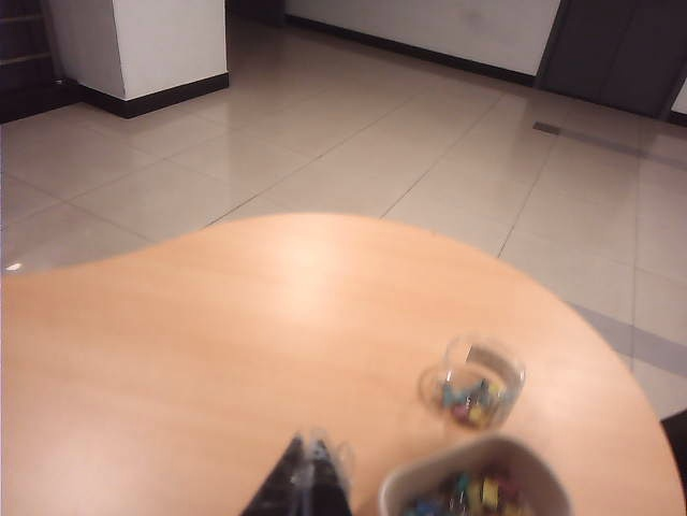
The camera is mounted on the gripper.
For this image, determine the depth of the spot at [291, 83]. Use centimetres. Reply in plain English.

In this image, the depth of the spot at [291, 83] is roughly 383.2 centimetres.

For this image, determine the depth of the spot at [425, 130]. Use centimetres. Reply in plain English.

In this image, the depth of the spot at [425, 130] is roughly 335.2 centimetres.

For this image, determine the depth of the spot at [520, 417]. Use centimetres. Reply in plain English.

In this image, the depth of the spot at [520, 417] is roughly 60.6 centimetres.

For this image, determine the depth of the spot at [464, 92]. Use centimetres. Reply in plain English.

In this image, the depth of the spot at [464, 92] is roughly 416.0 centimetres.

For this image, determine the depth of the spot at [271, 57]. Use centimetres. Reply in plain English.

In this image, the depth of the spot at [271, 57] is roughly 431.0 centimetres.

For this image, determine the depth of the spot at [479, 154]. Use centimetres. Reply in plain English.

In this image, the depth of the spot at [479, 154] is roughly 311.6 centimetres.

